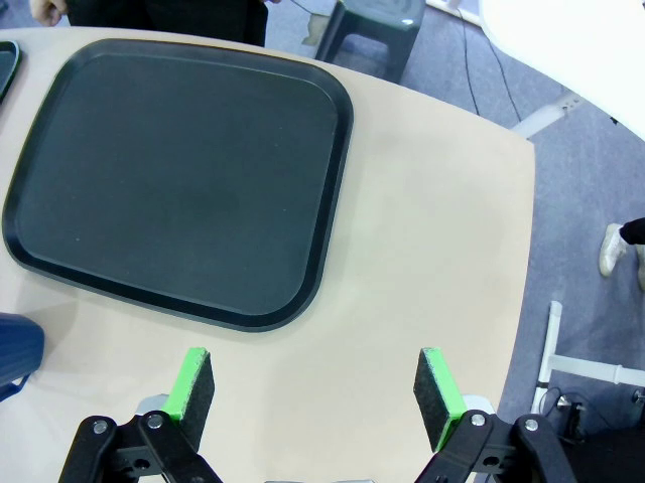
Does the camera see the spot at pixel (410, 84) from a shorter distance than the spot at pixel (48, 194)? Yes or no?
no
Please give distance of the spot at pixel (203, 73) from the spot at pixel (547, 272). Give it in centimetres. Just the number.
150.8
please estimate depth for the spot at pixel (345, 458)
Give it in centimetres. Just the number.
31.7
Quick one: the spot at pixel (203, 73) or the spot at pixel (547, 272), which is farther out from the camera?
spot at pixel (547, 272)
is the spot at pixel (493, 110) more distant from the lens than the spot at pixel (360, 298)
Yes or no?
yes
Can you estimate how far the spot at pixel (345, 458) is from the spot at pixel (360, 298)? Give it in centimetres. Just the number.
16.1
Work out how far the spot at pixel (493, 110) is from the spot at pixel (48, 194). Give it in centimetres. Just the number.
160.7
